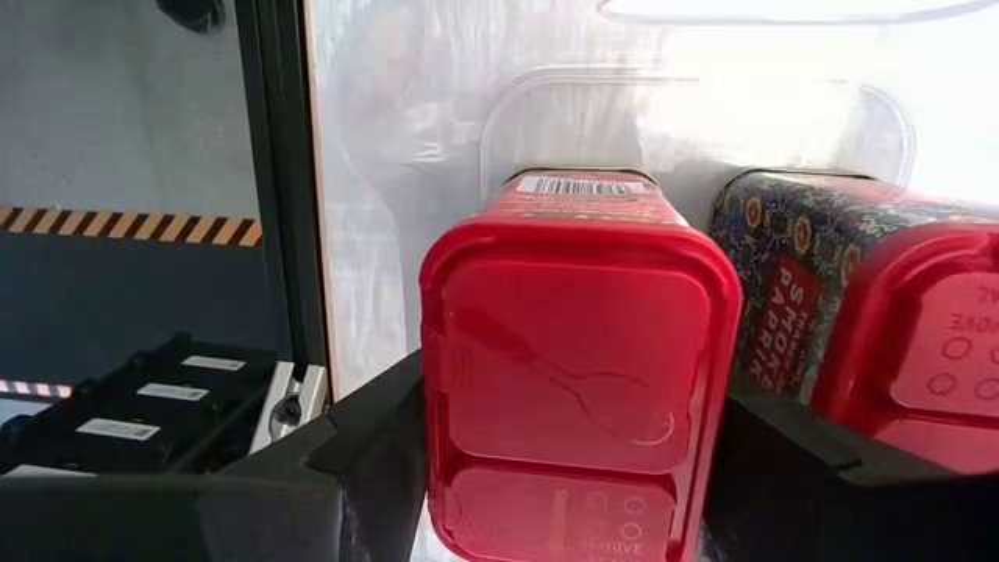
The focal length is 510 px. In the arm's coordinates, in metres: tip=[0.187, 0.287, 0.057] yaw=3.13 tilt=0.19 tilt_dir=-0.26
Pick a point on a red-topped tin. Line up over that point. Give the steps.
Red-topped tin: pixel (584, 297)
Spot straight below the gripper: (550, 369)
Offset right in the image ≈ 0.007 m
Offset up in the image ≈ 0.028 m
Image right, in the arm's axes = (cos(yaw), sin(yaw)) = (cos(3.13), sin(3.13)) = (-1.000, 0.012)
Image up, in the arm's axes = (-sin(yaw), cos(yaw)) = (-0.012, -1.000)
Move = offset right * image right + offset up * image up = 0.007 * (-1.000, 0.012) + 0.028 * (-0.012, -1.000) = (-0.007, -0.028) m
New position = tip + move = (0.187, 0.287) + (-0.007, -0.028) = (0.180, 0.259) m
Length of the move = sqrt((-0.007)^2 + (-0.028)^2) = 0.029 m
Lined up before the move (within 0.02 m)? 0.029 >= 0.02, so no
